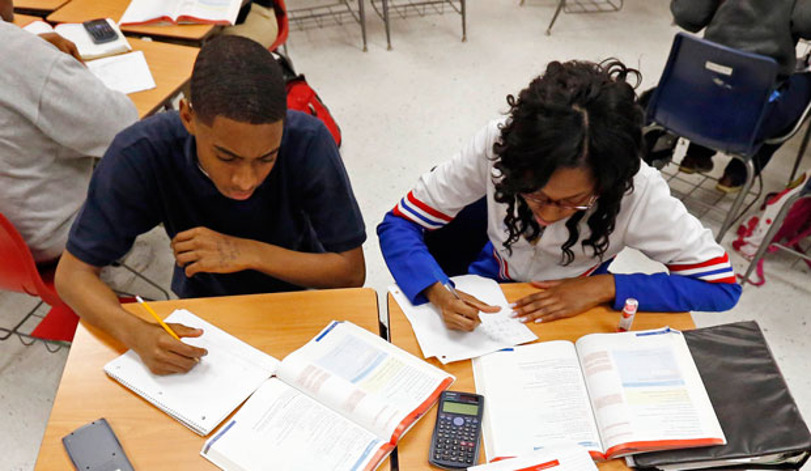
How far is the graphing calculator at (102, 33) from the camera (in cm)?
223.4
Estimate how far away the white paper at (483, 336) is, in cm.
118.8
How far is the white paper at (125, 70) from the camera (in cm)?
208.4
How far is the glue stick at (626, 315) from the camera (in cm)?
116.6
